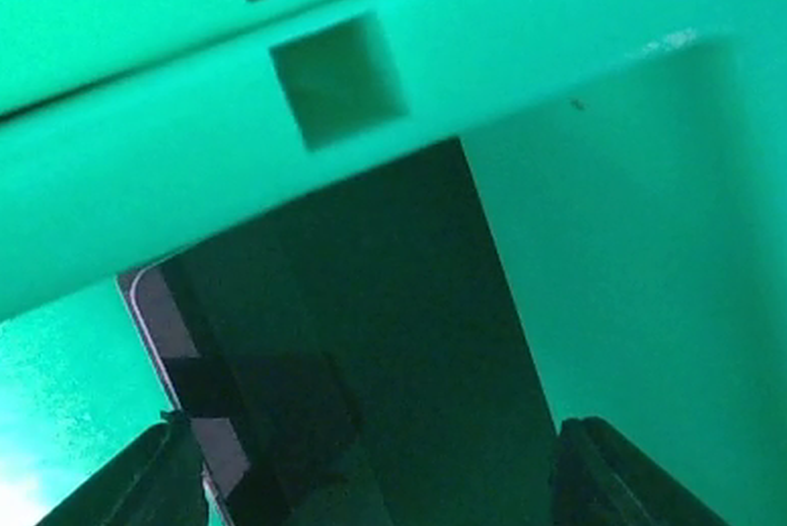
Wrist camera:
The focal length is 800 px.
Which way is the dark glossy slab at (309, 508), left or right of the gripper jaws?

Left.

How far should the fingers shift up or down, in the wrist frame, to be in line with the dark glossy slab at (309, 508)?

Down 2.3 cm.

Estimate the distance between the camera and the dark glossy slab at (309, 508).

About 11.7 cm.

